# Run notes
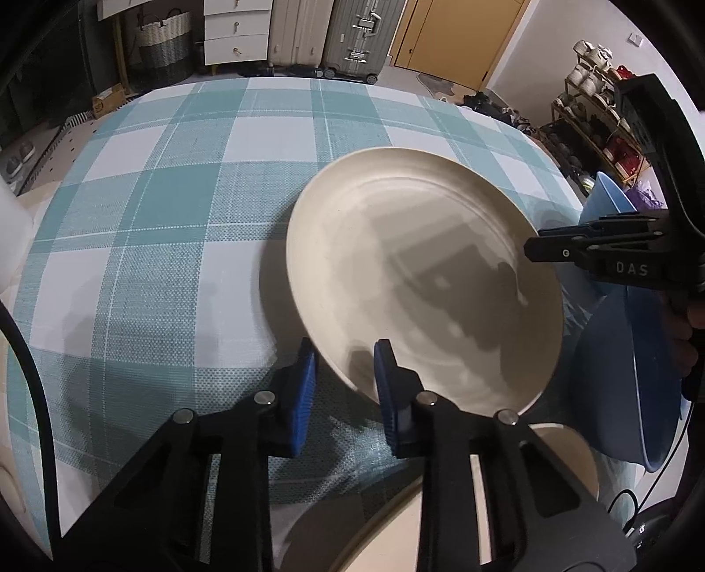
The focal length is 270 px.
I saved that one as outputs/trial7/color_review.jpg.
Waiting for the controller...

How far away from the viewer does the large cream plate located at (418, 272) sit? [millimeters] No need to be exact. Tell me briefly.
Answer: Estimated at 158 millimetres.
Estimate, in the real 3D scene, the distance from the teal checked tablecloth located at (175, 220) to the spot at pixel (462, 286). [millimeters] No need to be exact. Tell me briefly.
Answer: Looks like 216 millimetres.
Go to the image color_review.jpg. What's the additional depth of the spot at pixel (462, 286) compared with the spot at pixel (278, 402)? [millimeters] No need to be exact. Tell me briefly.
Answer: 90 millimetres more distance.
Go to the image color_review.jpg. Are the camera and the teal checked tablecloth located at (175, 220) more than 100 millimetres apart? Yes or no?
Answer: Yes
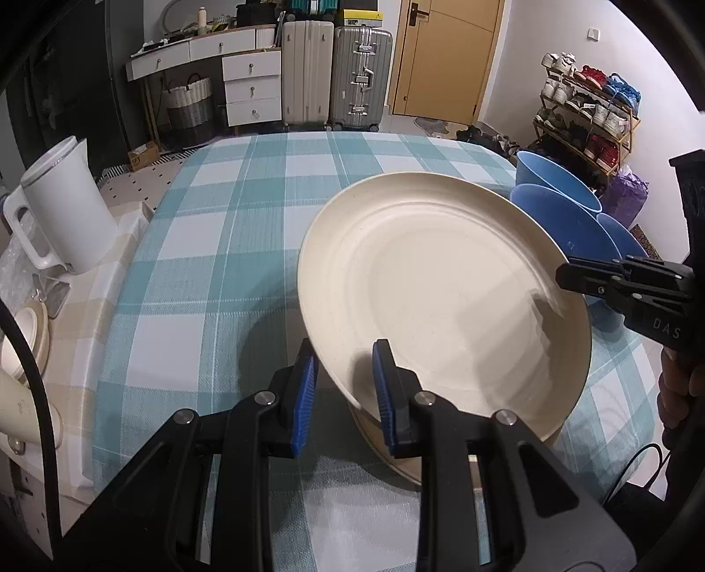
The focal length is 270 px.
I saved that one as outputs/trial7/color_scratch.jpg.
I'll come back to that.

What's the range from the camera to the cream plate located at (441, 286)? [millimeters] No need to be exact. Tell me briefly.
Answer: Close to 169 millimetres.
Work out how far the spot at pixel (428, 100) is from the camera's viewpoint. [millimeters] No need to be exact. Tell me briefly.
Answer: Depth: 2716 millimetres.
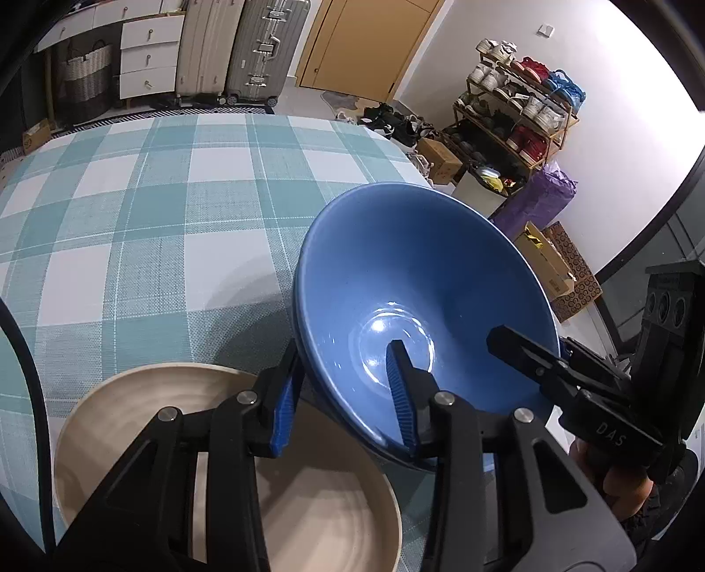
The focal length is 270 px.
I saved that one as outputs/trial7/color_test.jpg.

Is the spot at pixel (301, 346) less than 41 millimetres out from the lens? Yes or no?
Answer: No
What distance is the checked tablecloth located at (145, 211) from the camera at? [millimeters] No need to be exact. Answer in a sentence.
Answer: It's roughly 262 millimetres from the lens.
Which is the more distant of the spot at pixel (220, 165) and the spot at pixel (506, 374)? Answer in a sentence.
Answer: The spot at pixel (220, 165) is the farther one.
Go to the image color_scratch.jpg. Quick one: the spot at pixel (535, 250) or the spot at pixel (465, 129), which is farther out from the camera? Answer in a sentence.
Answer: It would be the spot at pixel (465, 129).
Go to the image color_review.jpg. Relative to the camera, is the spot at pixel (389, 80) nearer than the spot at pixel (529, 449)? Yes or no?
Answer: No
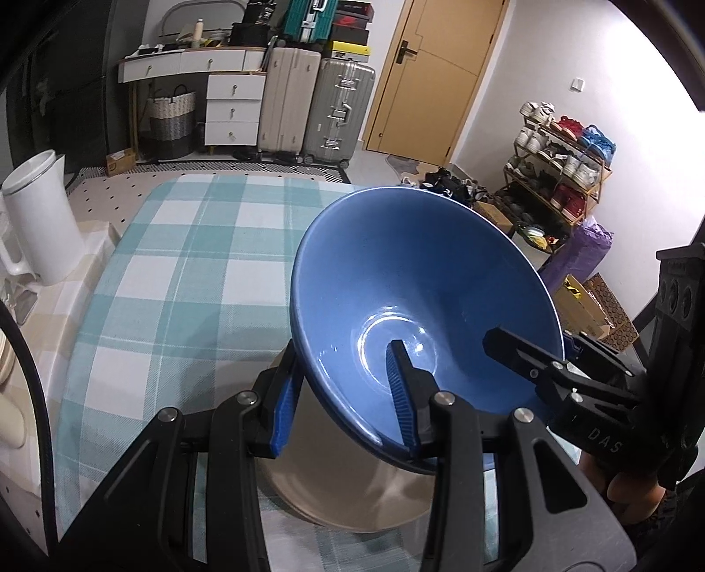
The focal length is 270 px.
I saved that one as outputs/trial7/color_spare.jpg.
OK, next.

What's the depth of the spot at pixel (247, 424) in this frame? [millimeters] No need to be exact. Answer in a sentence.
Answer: It's roughly 67 millimetres from the lens.
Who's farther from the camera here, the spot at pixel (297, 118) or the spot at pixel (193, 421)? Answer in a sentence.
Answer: The spot at pixel (297, 118) is the more distant one.
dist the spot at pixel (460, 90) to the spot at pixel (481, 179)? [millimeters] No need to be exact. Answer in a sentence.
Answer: They're about 1246 millimetres apart.
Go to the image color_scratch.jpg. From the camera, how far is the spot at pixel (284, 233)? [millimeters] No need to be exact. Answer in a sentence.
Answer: It's 370 millimetres away.
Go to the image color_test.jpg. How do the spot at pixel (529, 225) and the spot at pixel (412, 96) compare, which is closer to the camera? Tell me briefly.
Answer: Looks like the spot at pixel (529, 225).
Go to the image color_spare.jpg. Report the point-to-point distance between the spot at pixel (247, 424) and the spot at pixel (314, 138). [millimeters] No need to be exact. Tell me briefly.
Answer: roughly 2467 millimetres
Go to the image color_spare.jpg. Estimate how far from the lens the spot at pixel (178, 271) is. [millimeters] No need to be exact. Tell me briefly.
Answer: About 417 millimetres.
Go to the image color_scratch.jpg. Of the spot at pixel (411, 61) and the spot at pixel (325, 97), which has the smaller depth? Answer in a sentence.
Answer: It's the spot at pixel (325, 97).
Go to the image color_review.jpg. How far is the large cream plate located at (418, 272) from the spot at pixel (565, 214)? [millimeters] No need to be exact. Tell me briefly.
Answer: 382 millimetres or so.
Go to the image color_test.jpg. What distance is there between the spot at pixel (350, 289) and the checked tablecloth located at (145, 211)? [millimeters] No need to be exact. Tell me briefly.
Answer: Close to 277 millimetres.
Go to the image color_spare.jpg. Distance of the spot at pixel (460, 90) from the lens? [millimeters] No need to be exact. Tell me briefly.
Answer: Around 2666 millimetres.
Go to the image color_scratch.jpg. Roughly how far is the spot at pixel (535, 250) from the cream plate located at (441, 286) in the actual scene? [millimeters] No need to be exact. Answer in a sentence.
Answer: It's about 87 millimetres.
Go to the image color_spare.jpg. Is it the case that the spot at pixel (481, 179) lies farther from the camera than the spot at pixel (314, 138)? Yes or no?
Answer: Yes
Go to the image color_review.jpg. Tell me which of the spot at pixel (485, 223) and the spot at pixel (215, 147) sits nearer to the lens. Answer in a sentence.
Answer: The spot at pixel (485, 223) sits closer.
